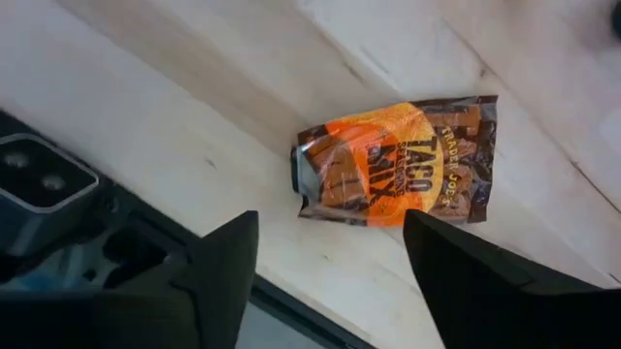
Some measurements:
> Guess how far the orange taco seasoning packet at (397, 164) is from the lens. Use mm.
186 millimetres
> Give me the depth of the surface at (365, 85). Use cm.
18 centimetres
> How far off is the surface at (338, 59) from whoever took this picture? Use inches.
7 inches
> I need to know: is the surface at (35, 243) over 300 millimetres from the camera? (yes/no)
no
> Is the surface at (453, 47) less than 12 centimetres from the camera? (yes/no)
no
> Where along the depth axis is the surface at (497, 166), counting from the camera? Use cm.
20 centimetres
